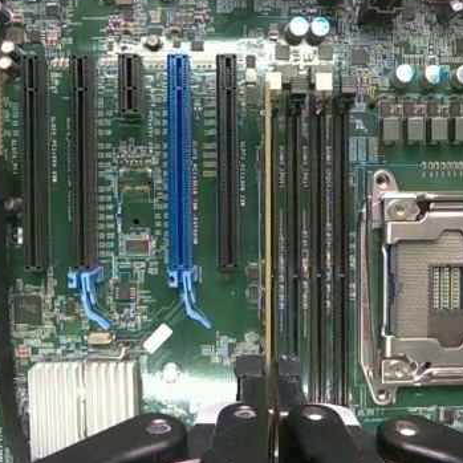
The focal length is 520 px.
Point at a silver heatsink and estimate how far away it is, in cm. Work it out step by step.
Location: (84, 405)
Edge pixels: (28, 410), (139, 402)
Span in the image = √((139 − 28)² + (410 − 402)²) = 111 px
True span ≈ 4.7 cm
Distance = focal length × true span / span in the image = 520 × 4.7 / 111 = 22.0 cm
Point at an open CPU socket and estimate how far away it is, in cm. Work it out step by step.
Location: (449, 285)
Edge pixels: (443, 193), (447, 385)
Span in the image = √((447 − 443)² + (385 − 193)²) = 192 px
True span ≈ 8.5 cm
Distance = focal length × true span / span in the image = 520 × 8.5 / 192 = 23.0 cm
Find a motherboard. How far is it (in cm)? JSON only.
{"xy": [130, 259], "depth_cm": 22.9}
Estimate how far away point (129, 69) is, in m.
0.221
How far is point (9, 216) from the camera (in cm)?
22.7
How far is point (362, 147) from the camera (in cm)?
23.1
